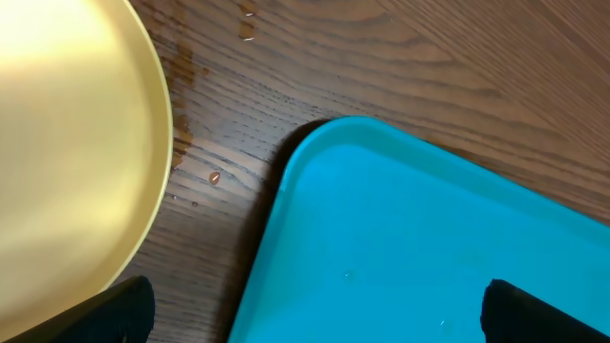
| forward distance from the gripper tips along the gripper's axis to the pale yellow-green plate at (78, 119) | 78 mm |
| gripper centering move for the pale yellow-green plate | 109 mm left, 27 mm up |
